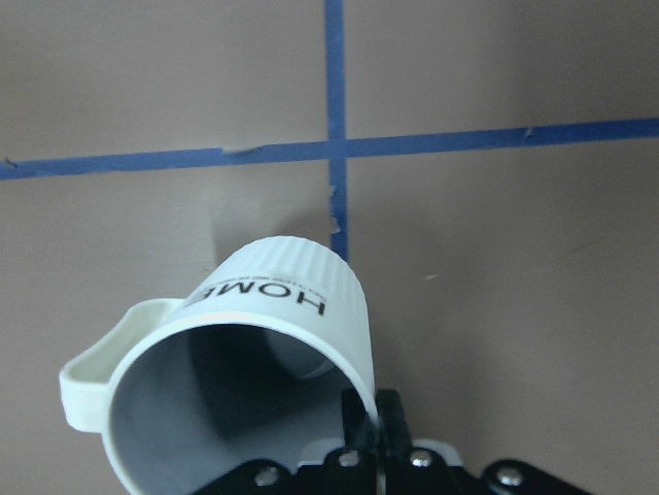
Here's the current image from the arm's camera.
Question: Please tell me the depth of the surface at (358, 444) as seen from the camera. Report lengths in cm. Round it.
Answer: 12 centimeters

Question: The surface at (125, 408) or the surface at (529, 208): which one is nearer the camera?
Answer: the surface at (125, 408)

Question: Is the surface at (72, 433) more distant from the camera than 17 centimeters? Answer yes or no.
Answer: yes

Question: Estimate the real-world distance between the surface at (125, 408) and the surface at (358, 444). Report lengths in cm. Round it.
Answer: 8 centimeters

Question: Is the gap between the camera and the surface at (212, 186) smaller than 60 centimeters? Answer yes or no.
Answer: yes

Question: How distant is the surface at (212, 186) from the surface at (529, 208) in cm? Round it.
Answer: 18 centimeters

